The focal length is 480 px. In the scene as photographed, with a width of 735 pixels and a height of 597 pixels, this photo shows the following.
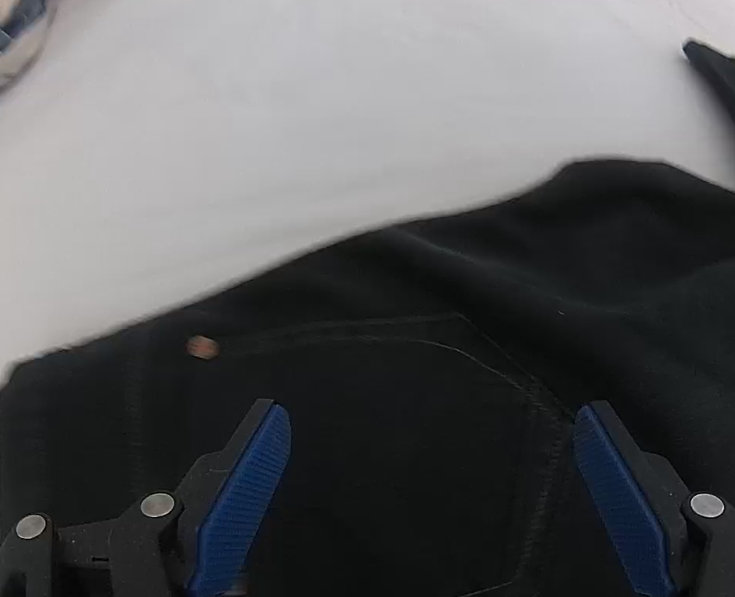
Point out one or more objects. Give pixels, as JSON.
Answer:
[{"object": "black pants", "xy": [523, 371]}, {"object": "white bed", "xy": [306, 92]}]

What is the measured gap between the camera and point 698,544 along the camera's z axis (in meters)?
0.062

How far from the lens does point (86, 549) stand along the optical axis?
72 millimetres

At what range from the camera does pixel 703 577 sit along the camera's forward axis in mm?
51

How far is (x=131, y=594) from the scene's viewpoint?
5.9 centimetres

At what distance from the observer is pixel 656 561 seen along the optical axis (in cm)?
6.3
